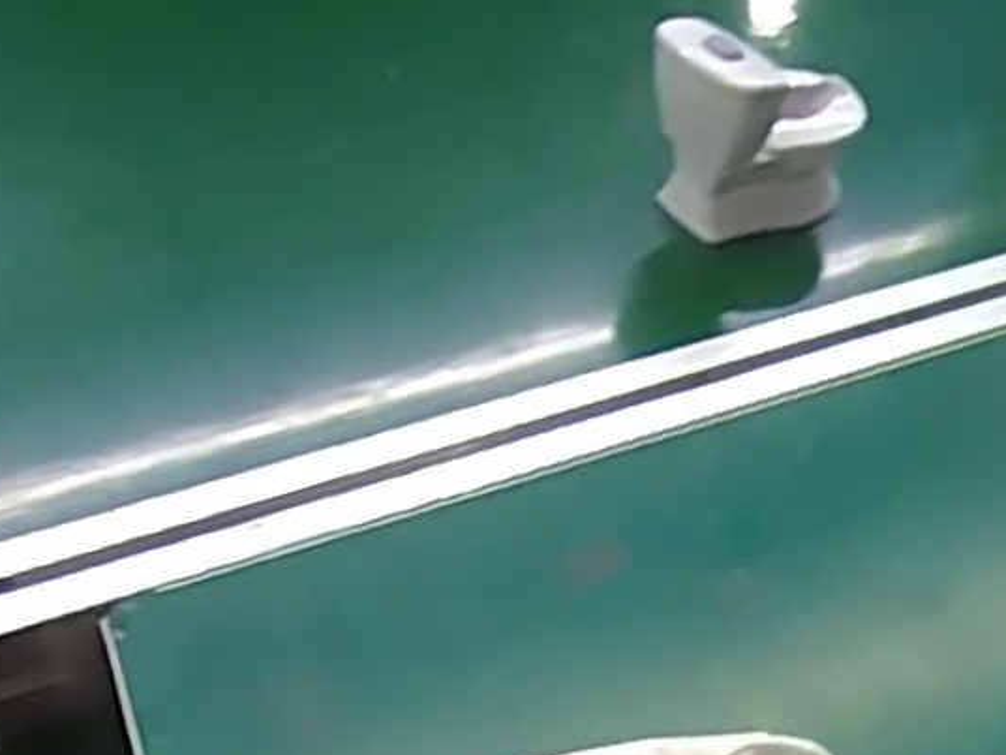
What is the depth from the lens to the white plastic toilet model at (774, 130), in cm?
60.8
